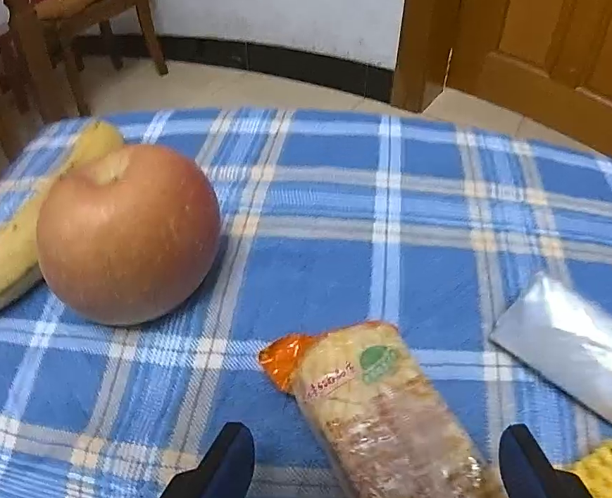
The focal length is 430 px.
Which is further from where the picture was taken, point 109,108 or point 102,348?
point 109,108

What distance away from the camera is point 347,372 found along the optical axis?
0.425ft

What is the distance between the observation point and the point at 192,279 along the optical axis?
0.520 ft

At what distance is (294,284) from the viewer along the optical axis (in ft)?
0.587

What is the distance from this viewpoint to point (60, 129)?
0.288 metres

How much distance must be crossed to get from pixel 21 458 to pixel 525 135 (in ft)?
4.658

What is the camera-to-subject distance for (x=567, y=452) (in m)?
0.123

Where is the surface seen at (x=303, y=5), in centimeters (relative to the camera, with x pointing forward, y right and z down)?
(124.7, -3.9, -78.9)

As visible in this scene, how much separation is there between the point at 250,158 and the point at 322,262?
8.5 centimetres

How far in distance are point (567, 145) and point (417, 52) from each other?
57.0 centimetres

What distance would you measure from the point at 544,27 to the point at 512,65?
7.16 inches

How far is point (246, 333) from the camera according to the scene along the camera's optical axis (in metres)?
0.164

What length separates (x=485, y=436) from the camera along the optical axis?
13.1 cm

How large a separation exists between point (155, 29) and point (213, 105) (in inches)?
23.94

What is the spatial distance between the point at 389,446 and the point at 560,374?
7.3 cm

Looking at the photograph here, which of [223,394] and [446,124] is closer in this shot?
[223,394]

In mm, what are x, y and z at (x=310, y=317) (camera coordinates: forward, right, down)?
(168, 2, 26)

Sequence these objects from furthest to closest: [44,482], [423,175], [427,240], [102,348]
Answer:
[423,175]
[427,240]
[102,348]
[44,482]

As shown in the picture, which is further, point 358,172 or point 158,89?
point 158,89

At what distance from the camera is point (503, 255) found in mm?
186

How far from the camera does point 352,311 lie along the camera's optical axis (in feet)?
0.554

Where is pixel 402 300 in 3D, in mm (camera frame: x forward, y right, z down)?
(171, 39, 21)

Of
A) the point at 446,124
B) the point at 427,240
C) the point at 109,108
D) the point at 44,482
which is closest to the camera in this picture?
the point at 44,482
